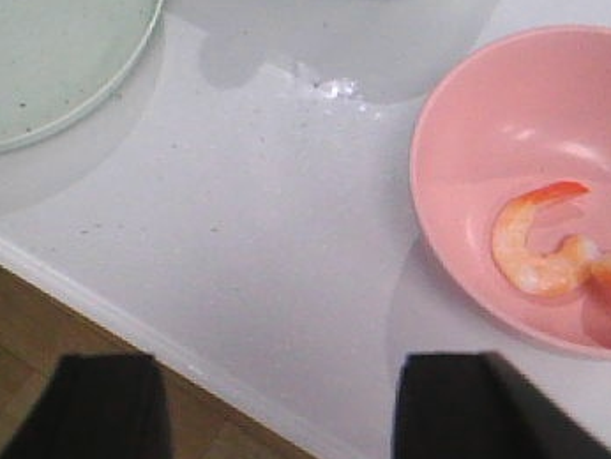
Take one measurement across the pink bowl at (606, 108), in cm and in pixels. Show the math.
Actual span: about 12.9 cm
Opposite edges: (601, 29), (601, 355)
Apparent span = 355 - 29 = 326 px
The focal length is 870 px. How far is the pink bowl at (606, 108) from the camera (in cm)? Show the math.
Distance = focal length * actual span / apparent span = 870 * 12.9 / 326 = 34.4 cm
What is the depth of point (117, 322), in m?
0.364
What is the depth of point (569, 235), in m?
0.365
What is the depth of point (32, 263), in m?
0.375
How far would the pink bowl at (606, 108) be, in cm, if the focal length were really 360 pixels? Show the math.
Distance = focal length * actual span / apparent span = 360 * 12.9 / 326 = 14.2 cm
